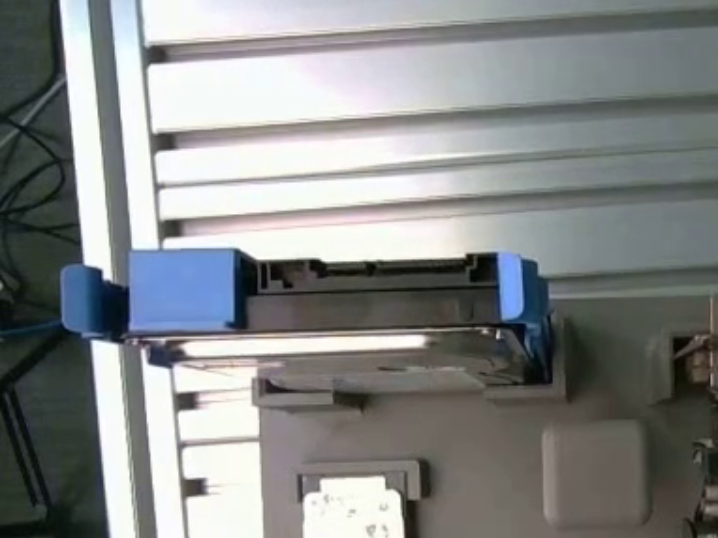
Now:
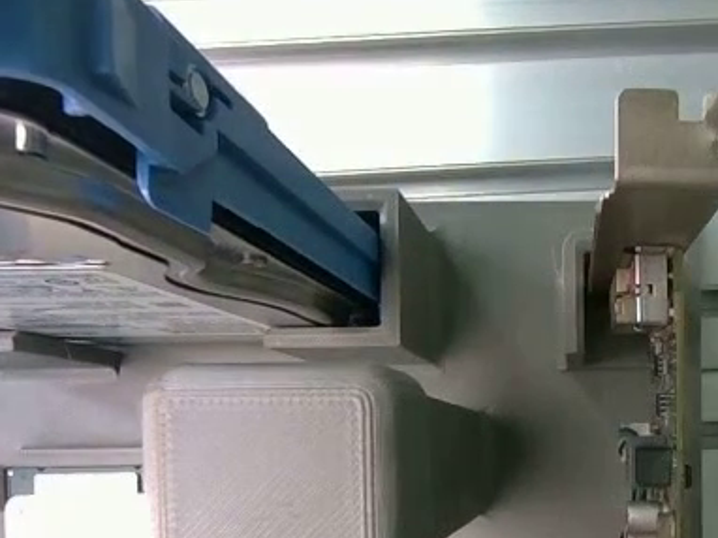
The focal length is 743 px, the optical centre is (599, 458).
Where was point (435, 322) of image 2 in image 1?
[572, 377]
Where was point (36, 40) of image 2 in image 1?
[532, 310]
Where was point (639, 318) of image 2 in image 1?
[712, 384]
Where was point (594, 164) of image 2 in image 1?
[665, 270]
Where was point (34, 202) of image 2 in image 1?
[482, 353]
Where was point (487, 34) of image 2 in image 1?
[596, 189]
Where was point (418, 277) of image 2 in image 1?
[567, 351]
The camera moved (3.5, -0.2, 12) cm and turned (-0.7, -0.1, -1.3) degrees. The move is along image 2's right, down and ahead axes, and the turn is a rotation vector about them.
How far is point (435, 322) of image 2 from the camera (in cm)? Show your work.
Match in image 1: (572, 377)
Lens distortion: small
Corrected for the turn = (572, 377) rotated by (0.7, 0.1, 1.3) degrees = (575, 367)
Shift in x = 575 - 435 = 140 px
Pixels from centre = 575 - 599 = -24 px
Depth = (focal length · move right - pixels from centre · move ahead) / shift = (743 · 3.5 - (-24) · 12) / 140 = (2600.5 - (-288)) / 140 = 2888.5 / 140 = 20.6 cm
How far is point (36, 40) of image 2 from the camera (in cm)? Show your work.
Match in image 1: (532, 310)
Lens distortion: small
Corrected for the turn = (532, 310) rotated by (0.7, 0.1, 1.3) degrees = (537, 299)
Shift in x = 537 - 36 = 501 px
Pixels from centre = 537 - 599 = -62 px
Depth = (focal length · move right - pixels from centre · move ahead) / shift = (743 · 3.5 - (-62) · 12) / 501 = (2600.5 - (-744)) / 501 = 3344.5 / 501 = 6.7 cm
